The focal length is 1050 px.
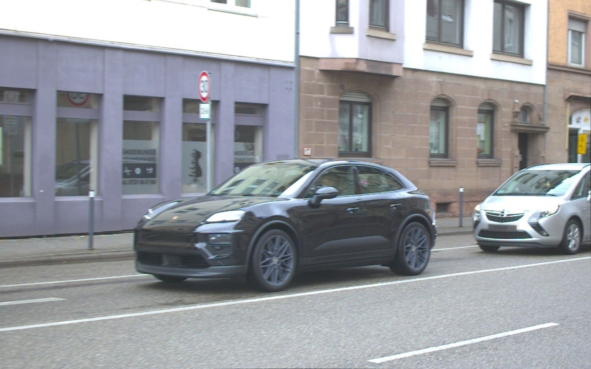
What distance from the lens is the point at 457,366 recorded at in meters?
8.36

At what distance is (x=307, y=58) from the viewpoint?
25.1 meters

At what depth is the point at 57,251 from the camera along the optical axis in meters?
17.9

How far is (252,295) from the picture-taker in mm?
12532

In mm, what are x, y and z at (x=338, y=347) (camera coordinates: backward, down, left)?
(-9044, 1421, -382)

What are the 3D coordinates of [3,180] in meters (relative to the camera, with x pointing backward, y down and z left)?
(-25.75, 0.00, 7.08)

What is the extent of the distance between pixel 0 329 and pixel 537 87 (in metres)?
26.4

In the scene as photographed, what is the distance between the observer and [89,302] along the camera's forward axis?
11574 mm

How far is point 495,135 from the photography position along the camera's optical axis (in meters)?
32.5

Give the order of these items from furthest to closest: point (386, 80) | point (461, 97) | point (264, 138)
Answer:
point (461, 97)
point (386, 80)
point (264, 138)

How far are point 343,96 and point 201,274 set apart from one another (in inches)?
570

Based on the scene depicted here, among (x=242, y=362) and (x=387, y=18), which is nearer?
(x=242, y=362)

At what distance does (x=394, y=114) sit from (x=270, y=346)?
19.2m

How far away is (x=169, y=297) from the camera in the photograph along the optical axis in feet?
40.2

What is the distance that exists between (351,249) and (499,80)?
19.6 meters

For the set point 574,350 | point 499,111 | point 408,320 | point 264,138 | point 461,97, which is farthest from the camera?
point 499,111

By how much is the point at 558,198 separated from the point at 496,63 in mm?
13444

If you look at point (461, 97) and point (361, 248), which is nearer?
point (361, 248)

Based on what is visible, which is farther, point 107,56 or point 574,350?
point 107,56

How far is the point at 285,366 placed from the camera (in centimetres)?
825

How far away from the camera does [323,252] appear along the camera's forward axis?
42.3ft

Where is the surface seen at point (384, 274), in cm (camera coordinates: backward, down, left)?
(-1515, 133, -131)

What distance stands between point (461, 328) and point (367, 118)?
17830 mm
